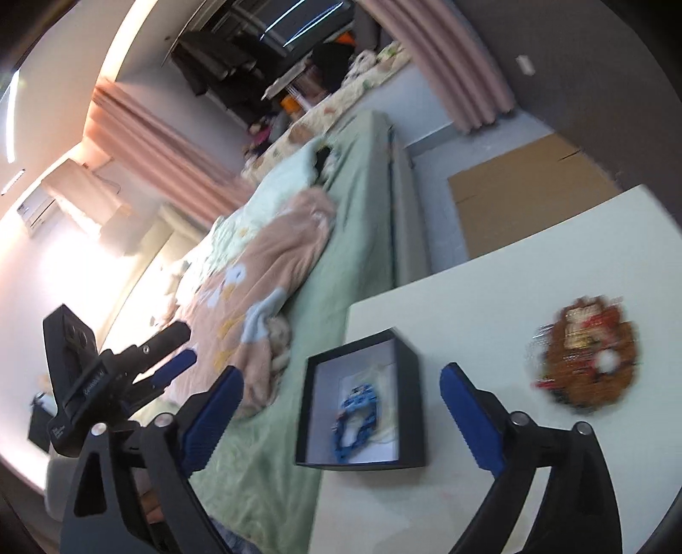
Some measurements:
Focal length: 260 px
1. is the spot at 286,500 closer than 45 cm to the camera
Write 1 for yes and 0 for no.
1
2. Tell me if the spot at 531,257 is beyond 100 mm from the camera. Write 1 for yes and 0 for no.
1
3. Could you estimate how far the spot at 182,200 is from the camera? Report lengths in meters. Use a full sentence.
The spot at 182,200 has a depth from the camera of 1.959 m.
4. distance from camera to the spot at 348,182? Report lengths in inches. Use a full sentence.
Measured from the camera, the spot at 348,182 is 27.8 in away.
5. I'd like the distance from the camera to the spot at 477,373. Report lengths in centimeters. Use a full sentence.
The distance between the lens and the spot at 477,373 is 20.3 cm.
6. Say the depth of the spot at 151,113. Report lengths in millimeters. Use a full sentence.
The range from the camera to the spot at 151,113 is 1293 mm.
